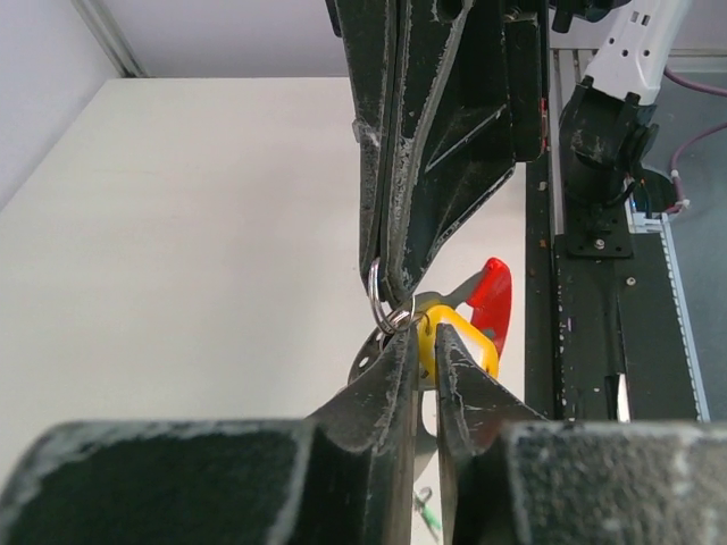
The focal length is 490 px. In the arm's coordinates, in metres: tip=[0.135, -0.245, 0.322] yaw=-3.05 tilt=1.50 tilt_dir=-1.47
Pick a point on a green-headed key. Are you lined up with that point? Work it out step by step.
Green-headed key: at (428, 512)
Spot straight below the gripper: (425, 332)
Gap right in the picture: about -0.026 m
Gap up in the picture: about 0.001 m
Picture right, in the arm's axes = (cos(yaw), sin(yaw)) = (cos(-3.05), sin(-3.05)) = (-0.996, -0.091)
Picture up, in the arm's axes = (-sin(yaw), cos(yaw)) = (0.091, -0.996)
Move = gap right * picture right + gap up * picture up = -0.026 * (-0.996, -0.091) + 0.001 * (0.091, -0.996) = (0.026, 0.001) m
Goal = tip + move = (0.135, -0.245) + (0.026, 0.001) = (0.161, -0.244) m
Length of the move = sqrt(0.026^2 + 0.001^2) = 0.026 m
Lined up (within 0.02 m)? 0.026 >= 0.02, so no
